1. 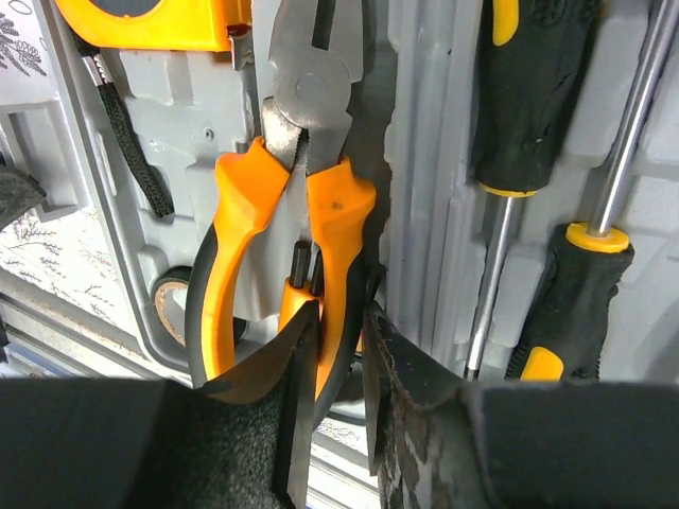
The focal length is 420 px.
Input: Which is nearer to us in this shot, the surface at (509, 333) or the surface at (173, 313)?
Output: the surface at (509, 333)
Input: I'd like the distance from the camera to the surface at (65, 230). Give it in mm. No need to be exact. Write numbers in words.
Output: two hundred thirteen millimetres
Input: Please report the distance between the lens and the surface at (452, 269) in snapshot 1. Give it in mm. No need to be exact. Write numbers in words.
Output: one hundred twenty-one millimetres
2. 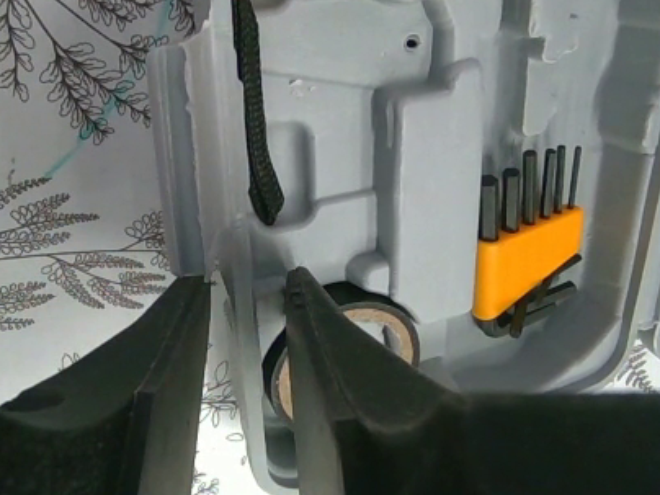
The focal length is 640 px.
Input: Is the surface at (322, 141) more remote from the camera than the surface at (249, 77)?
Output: yes
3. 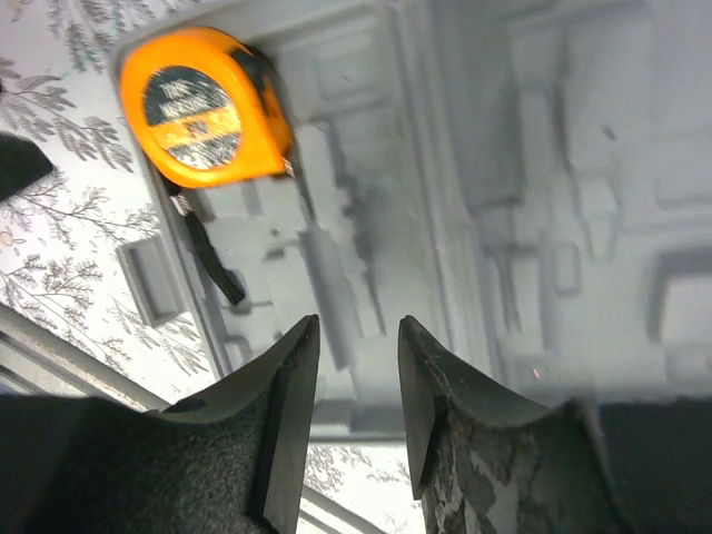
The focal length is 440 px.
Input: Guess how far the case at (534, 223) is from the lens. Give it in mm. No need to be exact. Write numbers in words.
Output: one hundred sixty-seven millimetres
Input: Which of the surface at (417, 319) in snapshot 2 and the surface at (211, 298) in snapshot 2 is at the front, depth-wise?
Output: the surface at (211, 298) in snapshot 2
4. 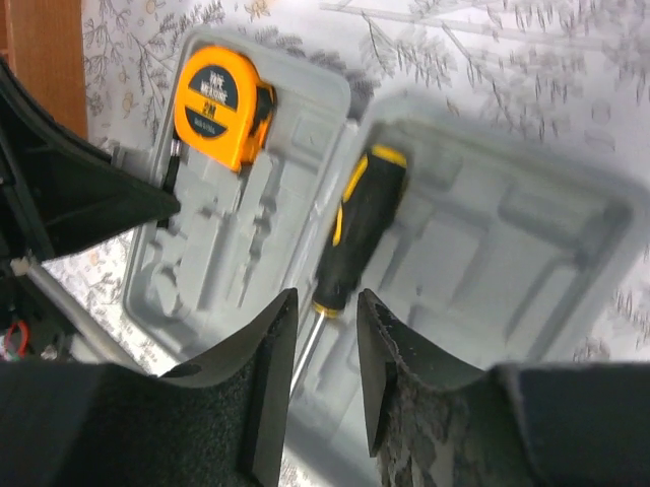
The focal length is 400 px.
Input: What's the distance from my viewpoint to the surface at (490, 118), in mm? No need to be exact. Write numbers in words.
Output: one hundred seventy-seven millimetres
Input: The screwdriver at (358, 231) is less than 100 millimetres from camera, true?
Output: no
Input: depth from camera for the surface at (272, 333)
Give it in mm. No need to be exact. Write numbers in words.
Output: ninety-eight millimetres
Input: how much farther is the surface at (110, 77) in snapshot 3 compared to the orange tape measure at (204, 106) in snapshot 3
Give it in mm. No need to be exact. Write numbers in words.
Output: thirty-nine millimetres
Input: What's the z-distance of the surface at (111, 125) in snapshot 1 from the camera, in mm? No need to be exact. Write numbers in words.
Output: one hundred fifty-one millimetres
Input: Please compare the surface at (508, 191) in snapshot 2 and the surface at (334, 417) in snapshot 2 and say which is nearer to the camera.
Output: the surface at (334, 417) in snapshot 2
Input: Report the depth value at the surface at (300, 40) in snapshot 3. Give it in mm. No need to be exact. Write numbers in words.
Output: one hundred seventy millimetres
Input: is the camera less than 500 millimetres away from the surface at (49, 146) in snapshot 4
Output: yes
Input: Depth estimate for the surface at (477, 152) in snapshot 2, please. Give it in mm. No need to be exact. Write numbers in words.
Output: one hundred fifty-one millimetres
